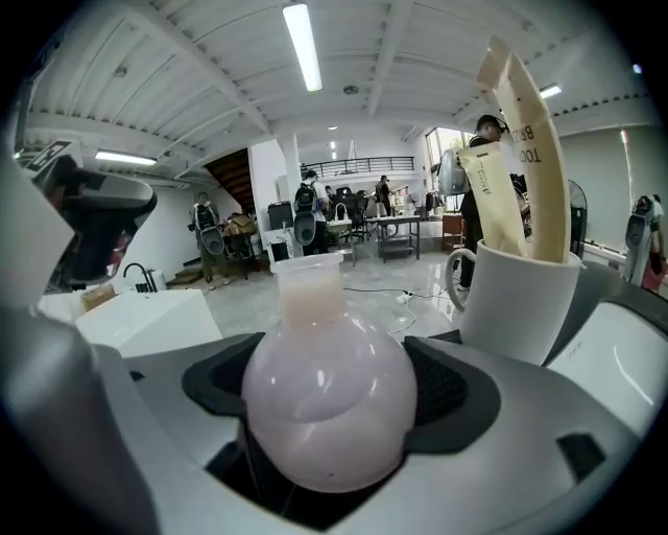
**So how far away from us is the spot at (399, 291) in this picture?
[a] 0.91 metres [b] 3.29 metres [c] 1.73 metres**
c

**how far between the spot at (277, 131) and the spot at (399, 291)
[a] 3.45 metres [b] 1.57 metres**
a

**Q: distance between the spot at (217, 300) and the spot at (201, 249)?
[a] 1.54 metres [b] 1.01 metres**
b

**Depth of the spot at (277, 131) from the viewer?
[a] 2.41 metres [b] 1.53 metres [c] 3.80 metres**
a

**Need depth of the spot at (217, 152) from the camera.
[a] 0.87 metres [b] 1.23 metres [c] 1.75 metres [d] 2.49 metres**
d

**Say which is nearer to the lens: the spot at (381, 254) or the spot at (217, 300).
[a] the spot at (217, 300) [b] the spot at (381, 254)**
a

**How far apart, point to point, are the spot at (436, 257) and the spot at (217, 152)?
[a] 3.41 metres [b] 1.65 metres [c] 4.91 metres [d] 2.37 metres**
c

